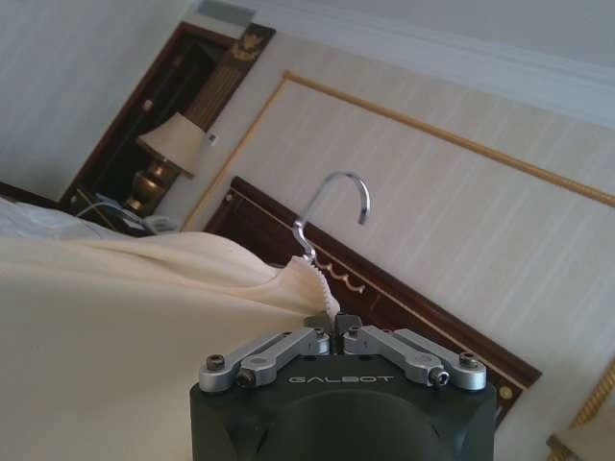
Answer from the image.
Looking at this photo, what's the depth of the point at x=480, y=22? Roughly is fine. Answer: 1.9 m
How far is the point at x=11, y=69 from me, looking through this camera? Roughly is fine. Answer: 2.8 m
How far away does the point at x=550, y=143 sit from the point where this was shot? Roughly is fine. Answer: 1.8 m
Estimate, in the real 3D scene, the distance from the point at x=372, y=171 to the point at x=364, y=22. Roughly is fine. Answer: 1.1 m
